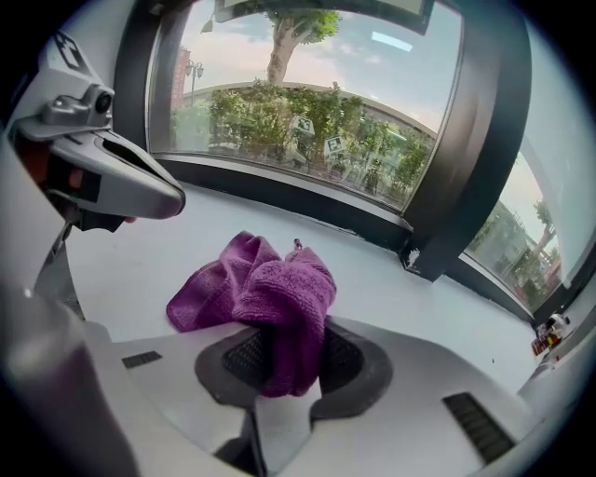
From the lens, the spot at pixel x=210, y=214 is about 20.0 centimeters away.
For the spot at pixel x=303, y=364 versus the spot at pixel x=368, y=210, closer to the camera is the spot at pixel x=303, y=364.
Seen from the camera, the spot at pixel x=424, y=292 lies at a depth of 16.5 centimeters.
